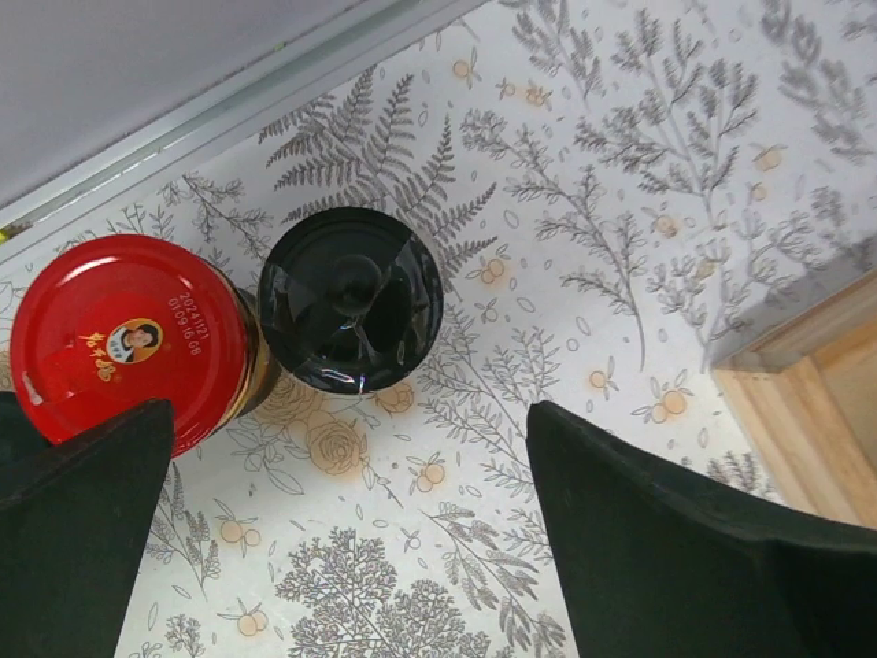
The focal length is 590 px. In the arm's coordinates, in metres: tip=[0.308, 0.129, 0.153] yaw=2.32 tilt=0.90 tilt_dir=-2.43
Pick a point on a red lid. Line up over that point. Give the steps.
Red lid: pixel (129, 336)
Where the gripper would land: (346, 399)
Offset right in the image ≈ -0.061 m
Offset up in the image ≈ 0.018 m
Image right, in the arm's axes = (cos(yaw), sin(yaw)) = (cos(2.32), sin(2.32)) = (-0.681, 0.732)
Image up, in the arm's axes = (-sin(yaw), cos(yaw)) = (-0.732, -0.681)
Move = offset right * image right + offset up * image up = -0.061 * (-0.681, 0.732) + 0.018 * (-0.732, -0.681) = (0.028, -0.057) m
Target = tip + move = (0.308, 0.129) + (0.028, -0.057) = (0.336, 0.072) m
Length of the move = sqrt(0.028^2 + (-0.057)^2) = 0.064 m
Lined up before moving (within 0.02 m)? 0.064 >= 0.02, so no
